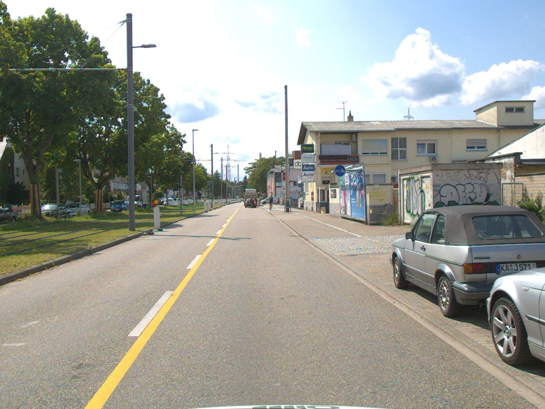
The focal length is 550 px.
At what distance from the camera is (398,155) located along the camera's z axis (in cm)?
5268

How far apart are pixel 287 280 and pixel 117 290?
10.1ft

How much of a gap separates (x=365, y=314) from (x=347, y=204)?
2764 cm

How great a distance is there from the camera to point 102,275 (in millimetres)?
11407

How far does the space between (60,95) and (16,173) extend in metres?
30.7

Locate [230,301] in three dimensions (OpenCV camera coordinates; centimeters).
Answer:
(-63, 138, 823)

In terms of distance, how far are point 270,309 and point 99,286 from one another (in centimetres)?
381

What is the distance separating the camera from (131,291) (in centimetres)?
925

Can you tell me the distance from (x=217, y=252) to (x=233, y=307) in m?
7.56

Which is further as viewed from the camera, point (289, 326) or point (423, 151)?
point (423, 151)

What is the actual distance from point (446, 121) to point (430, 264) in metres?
48.2

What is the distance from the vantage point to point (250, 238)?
20.9 m

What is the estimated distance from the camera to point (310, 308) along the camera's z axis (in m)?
7.81

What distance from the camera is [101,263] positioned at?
13.8m

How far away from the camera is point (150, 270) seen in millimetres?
11890

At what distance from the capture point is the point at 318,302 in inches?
326

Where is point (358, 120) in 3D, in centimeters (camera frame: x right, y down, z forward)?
(866, -813, 5561)

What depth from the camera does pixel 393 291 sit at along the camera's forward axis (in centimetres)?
927

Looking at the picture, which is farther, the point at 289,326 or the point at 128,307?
the point at 128,307

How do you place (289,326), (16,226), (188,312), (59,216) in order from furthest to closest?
(59,216)
(16,226)
(188,312)
(289,326)

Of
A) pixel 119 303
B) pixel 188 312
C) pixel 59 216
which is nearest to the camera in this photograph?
pixel 188 312

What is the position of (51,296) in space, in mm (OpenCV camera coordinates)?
(-3667, 1456, 9102)
